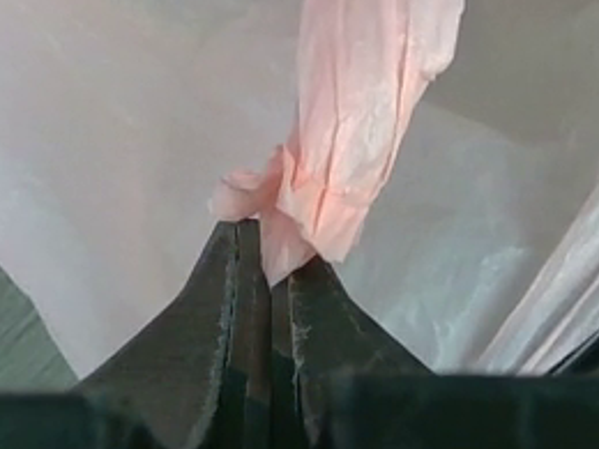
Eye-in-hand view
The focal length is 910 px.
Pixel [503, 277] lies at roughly 320 mm from the camera.
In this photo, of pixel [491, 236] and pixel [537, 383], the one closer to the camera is pixel [537, 383].
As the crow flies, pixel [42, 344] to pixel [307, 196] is 246 mm.
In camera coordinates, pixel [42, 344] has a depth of 340 mm.
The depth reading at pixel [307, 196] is 119 mm.
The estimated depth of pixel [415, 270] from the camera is 323 mm.
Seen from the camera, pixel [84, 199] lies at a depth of 276 mm.
